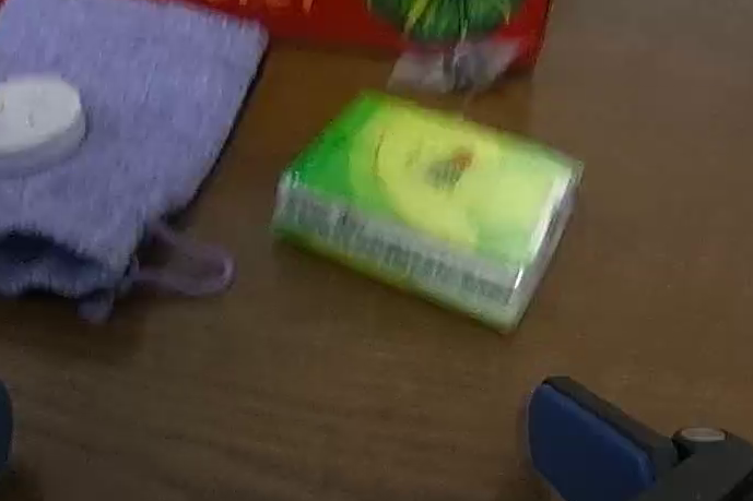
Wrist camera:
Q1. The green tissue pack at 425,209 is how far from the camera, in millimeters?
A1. about 187 millimeters

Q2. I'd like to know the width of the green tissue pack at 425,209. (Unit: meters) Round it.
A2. about 0.07 meters

